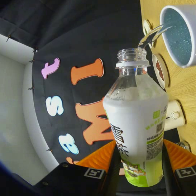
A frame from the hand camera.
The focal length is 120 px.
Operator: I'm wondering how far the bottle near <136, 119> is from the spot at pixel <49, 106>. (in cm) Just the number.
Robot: 112.6
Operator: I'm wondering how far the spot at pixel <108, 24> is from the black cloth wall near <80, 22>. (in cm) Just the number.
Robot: 34.0
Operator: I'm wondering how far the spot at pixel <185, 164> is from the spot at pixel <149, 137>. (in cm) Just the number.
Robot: 4.4
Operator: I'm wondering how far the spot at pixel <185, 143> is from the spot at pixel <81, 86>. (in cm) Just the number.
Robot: 77.7
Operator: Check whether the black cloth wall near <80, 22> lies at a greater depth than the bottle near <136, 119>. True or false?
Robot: True.
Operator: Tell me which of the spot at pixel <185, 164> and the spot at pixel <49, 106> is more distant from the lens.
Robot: spot at pixel <49, 106>
